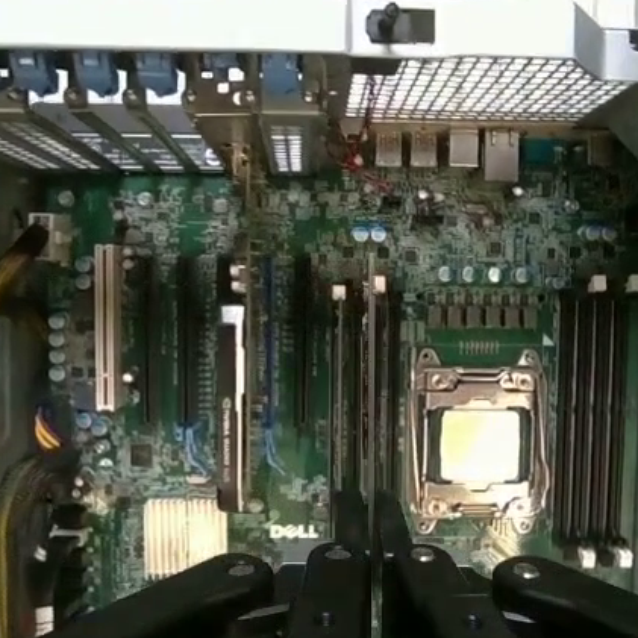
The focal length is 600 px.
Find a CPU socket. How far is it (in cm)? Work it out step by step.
Pixel: (476, 419)
Edges: (478, 369), (478, 517)
Size in pixels = 517 - 369 = 148 px
Physical size ≈ 8.2 cm
Depth = focal length × physical size / size in pixels = 600 × 8.2 / 148 = 33.2 cm
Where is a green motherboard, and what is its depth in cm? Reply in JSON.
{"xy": [476, 255], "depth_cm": 32.2}
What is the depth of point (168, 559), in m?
0.320
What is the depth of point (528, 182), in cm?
32.1
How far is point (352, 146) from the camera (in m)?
0.300
